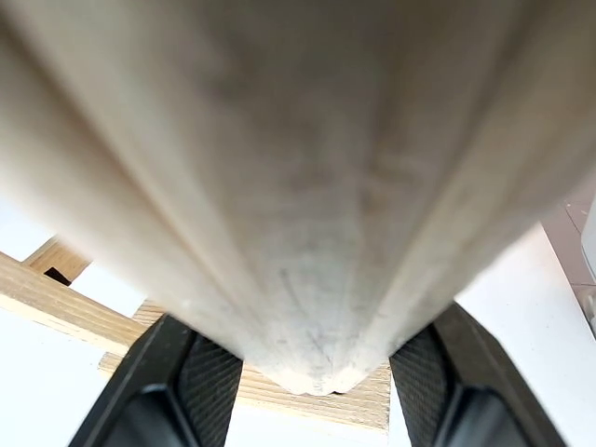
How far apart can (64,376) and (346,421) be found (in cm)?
30.2

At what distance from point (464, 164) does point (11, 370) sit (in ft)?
1.424

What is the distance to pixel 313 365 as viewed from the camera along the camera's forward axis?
3.04 inches

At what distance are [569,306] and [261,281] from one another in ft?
1.048

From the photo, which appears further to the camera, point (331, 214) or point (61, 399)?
point (61, 399)

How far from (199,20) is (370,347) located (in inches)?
2.77

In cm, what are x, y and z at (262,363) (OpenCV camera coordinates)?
(-1.2, 3.3, 7.6)

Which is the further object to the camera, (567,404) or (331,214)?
(567,404)

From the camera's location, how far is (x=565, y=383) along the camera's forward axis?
0.685 feet

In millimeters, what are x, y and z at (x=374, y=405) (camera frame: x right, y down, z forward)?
(28, 67, 115)

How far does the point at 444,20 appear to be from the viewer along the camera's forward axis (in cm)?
3.1

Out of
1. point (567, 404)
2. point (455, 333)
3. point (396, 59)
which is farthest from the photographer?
point (567, 404)

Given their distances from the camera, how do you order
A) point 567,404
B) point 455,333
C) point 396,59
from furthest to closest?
point 567,404
point 455,333
point 396,59

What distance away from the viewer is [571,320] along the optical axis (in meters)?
0.242

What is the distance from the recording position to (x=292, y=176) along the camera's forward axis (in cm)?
4.1

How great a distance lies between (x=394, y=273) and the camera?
0.053m

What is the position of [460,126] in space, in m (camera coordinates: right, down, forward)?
(0.021, -0.015, 0.038)

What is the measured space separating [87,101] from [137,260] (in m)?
0.027

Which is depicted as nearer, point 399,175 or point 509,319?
point 399,175

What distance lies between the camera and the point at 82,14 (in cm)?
3.3

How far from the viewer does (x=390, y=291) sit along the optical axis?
0.185ft

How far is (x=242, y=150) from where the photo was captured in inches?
1.50

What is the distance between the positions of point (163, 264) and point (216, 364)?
1.15 inches
